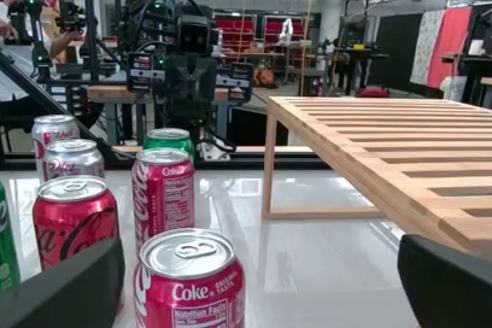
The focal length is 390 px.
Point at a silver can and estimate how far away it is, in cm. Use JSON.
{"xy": [71, 158], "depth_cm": 41.5}
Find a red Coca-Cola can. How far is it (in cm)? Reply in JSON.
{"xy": [162, 170], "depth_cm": 38.5}
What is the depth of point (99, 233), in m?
0.307
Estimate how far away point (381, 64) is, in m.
4.605
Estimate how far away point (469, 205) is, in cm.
17.7
